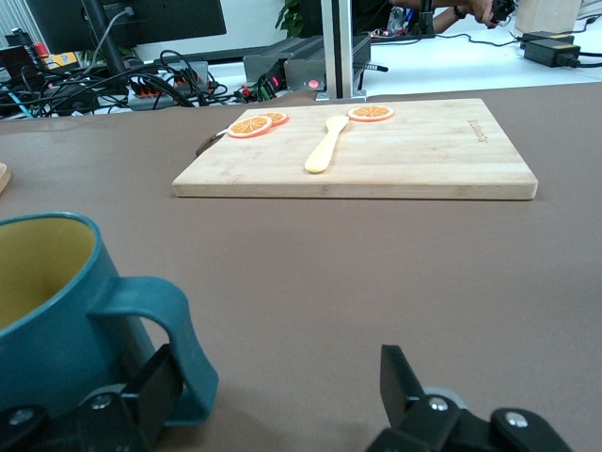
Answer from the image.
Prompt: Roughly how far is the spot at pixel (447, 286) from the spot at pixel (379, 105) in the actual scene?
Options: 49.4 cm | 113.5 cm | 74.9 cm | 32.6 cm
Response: 32.6 cm

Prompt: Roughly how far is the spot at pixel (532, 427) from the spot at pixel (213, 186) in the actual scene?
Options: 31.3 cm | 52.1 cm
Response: 31.3 cm

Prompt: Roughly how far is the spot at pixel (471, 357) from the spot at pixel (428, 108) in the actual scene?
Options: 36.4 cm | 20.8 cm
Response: 36.4 cm

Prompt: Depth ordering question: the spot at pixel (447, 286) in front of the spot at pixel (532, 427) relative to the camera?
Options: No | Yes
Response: No

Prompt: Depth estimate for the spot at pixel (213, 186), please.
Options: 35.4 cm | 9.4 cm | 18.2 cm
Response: 35.4 cm

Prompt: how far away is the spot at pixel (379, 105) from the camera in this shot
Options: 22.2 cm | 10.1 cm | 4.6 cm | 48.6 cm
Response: 48.6 cm

